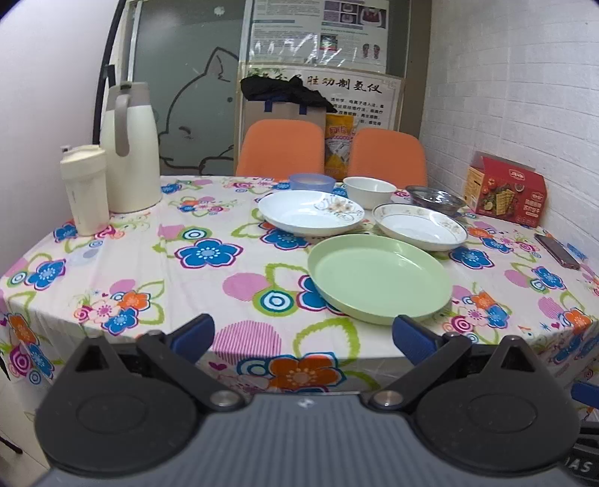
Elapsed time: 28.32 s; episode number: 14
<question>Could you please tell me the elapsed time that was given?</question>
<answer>The elapsed time given is 28.32 s.</answer>
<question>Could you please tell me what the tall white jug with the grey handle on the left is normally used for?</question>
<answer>It is normally used for holding and pouring drinks or hot water.</answer>
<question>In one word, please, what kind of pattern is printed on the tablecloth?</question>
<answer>Floral</answer>
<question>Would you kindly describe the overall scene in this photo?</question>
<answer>A table in a room is set with several plates and bowls, with a tall jug and a white cup-like container on the left and a red box on the right. Two orange chairs stand behind it, near a wall with posters. Dark robot or gripper parts are visible along the bottom edge.</answer>
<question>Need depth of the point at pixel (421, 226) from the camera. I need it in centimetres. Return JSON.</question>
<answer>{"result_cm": 50.9}</answer>
